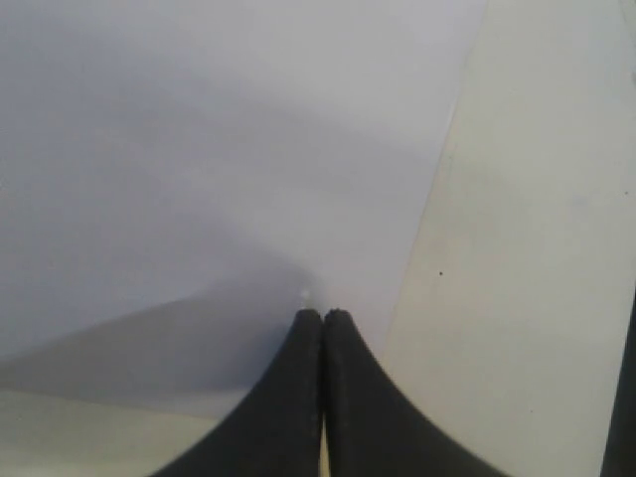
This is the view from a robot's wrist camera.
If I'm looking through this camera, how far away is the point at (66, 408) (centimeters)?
10.3 cm or so.

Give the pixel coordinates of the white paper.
(198, 150)

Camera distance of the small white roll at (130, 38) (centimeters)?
I don't see a small white roll.

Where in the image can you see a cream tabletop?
(528, 248)

